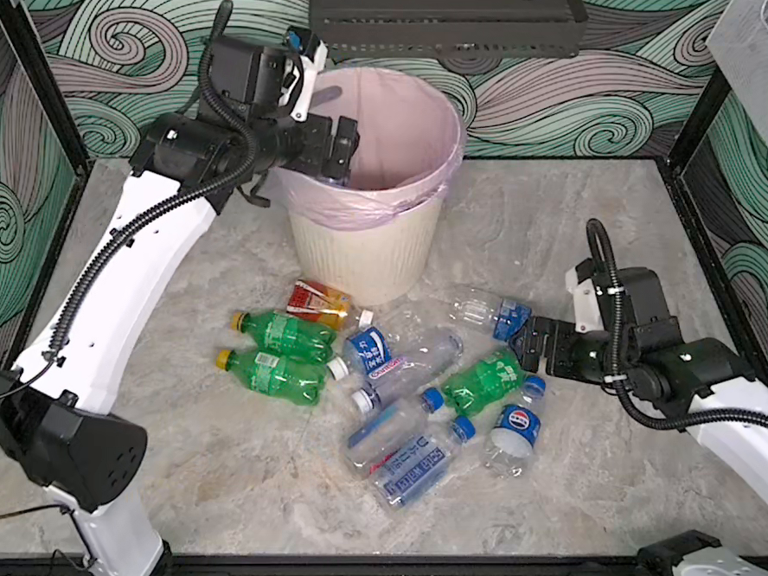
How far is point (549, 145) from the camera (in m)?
1.253
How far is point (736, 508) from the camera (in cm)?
82.5
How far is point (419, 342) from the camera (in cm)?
94.0
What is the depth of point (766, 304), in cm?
102.7
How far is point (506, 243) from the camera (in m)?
1.111
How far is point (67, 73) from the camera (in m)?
1.131
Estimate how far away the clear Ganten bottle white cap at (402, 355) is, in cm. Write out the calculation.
Actual span: about 17.9 cm
Endpoints: (342, 355), (462, 355)
Span in pixels = 462 - 342 = 120 px
Focal length: about 630 px
Distance = focal length * actual span / span in pixels = 630 * 17.9 / 120 = 94.0 cm
